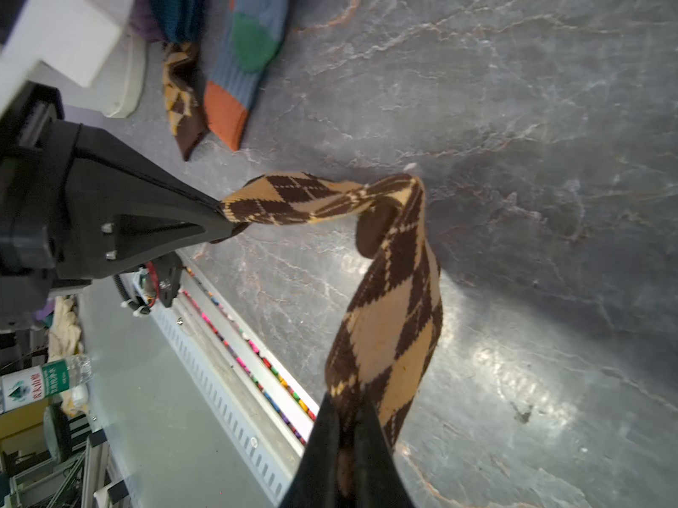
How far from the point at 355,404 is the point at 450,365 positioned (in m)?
0.12

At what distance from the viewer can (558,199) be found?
0.440 ft

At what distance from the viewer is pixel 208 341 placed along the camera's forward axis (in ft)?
1.12

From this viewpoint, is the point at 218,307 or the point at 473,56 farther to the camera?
the point at 218,307

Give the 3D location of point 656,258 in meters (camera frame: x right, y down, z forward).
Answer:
(0.132, 0.002, 0.117)

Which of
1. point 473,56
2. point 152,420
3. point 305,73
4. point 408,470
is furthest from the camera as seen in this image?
point 152,420

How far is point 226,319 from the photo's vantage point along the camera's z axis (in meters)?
0.32

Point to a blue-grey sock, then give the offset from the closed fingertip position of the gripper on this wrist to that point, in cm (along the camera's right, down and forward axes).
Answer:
(243, 65), offset (-8.6, -20.3, 15.2)

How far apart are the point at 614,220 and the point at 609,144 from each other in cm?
3.1

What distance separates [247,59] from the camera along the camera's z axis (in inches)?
9.45

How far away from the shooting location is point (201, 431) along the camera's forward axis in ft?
1.20

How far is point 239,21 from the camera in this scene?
0.24m

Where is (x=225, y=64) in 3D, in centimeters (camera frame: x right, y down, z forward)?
(-10.7, -16.7, 26.8)

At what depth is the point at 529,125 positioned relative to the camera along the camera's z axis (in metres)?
0.14

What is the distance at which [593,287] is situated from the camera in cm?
13.0

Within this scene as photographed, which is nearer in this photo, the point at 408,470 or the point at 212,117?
the point at 408,470

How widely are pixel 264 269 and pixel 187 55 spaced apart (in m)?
0.23

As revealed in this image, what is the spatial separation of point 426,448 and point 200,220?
0.629 ft
